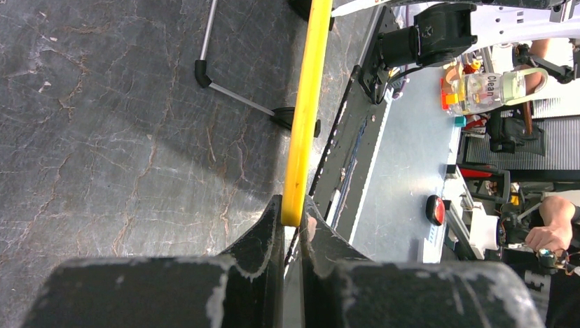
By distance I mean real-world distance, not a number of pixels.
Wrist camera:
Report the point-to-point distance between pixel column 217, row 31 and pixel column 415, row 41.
343 millimetres.
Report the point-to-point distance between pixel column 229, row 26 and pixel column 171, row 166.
157 millimetres.
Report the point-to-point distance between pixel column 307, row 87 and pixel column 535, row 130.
4495 millimetres.
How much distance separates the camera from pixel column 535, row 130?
3497 millimetres.
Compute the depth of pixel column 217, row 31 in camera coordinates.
303 millimetres.
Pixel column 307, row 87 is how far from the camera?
88 millimetres.
